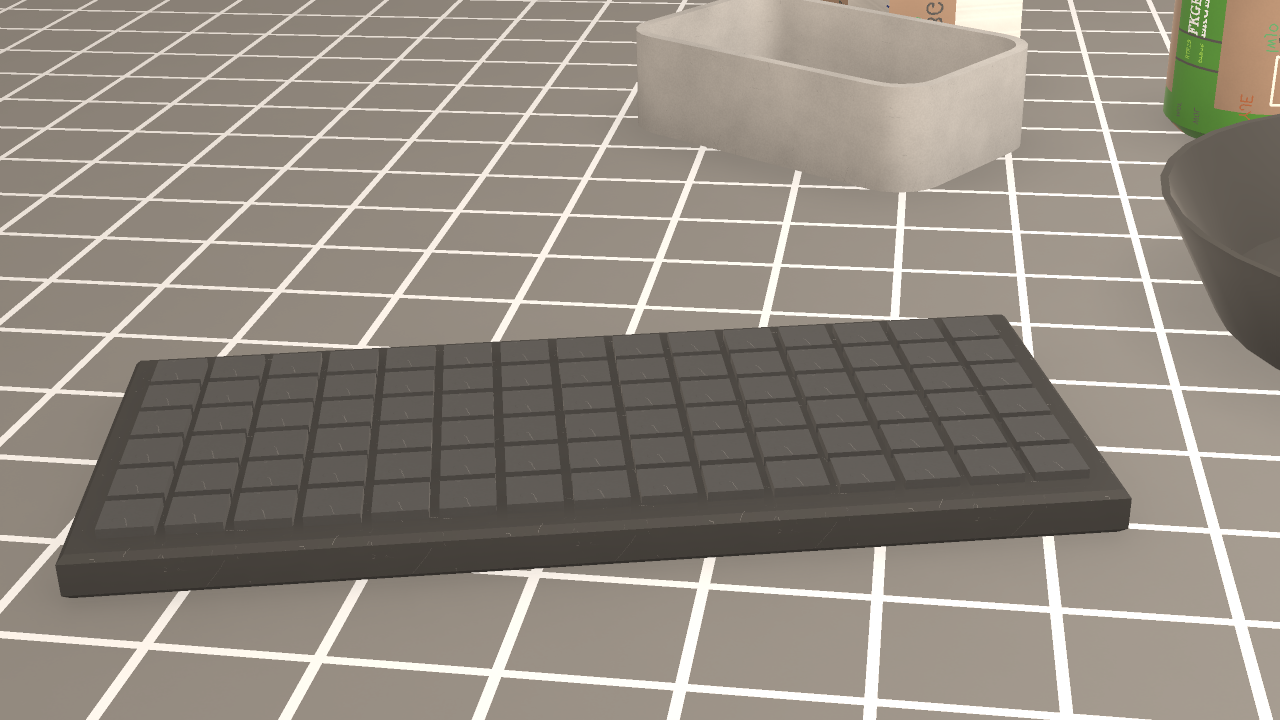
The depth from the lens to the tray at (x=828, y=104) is 30.5 in.
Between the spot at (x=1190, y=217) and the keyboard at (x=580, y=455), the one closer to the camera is the keyboard at (x=580, y=455).
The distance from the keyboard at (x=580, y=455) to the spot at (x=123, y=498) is 5.2 in.
